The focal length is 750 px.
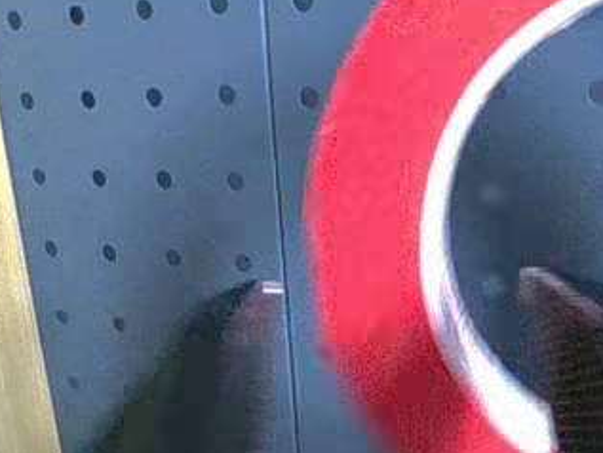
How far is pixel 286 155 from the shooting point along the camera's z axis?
21.4cm

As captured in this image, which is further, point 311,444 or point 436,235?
point 311,444

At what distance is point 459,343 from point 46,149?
0.181m

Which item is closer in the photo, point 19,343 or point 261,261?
point 261,261

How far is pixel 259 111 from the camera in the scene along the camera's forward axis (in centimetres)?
21.4

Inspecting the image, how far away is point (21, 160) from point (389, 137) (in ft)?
0.602

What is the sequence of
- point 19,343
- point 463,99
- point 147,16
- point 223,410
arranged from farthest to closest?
point 19,343
point 147,16
point 463,99
point 223,410

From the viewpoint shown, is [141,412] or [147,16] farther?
[147,16]

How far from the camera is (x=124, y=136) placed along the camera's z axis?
0.767 ft

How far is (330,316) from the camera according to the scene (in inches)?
4.40

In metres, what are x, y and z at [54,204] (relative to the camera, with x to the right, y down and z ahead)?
(-0.083, -0.007, 0.256)

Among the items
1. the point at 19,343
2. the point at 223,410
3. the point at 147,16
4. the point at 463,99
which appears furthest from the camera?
the point at 19,343

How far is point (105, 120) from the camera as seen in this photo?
23.6 cm

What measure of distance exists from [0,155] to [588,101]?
0.187m

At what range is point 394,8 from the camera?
0.339 ft

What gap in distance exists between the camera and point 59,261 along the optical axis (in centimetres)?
26.3

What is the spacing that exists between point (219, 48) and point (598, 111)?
10.3 cm

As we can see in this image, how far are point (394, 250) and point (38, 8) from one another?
176 mm

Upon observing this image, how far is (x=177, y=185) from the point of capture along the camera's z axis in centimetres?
23.2

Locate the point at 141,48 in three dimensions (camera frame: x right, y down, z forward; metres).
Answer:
(-0.047, -0.052, 0.223)

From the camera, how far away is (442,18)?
10.2cm

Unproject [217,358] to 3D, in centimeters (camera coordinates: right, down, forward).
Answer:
(-0.8, 1.4, 7.7)
